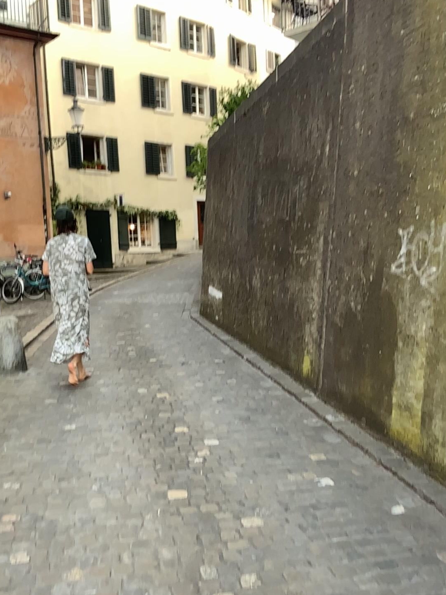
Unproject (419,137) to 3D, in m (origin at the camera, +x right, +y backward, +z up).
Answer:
(1.19, -4.09, 0.96)

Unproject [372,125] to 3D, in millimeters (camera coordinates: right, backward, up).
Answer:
(1052, -4748, 1208)

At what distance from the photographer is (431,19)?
4050 mm

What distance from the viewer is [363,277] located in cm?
479

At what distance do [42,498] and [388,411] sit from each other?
2.21 meters

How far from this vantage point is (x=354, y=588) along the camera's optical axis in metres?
2.64

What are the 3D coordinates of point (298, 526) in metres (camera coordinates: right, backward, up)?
(0.37, -3.20, -1.11)

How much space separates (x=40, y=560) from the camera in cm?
285

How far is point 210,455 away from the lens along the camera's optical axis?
4203mm

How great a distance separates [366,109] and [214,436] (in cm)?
257

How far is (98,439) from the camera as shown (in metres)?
4.47

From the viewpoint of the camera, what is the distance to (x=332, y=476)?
3834 millimetres

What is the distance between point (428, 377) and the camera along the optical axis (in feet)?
12.5

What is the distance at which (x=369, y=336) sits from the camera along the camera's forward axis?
463cm
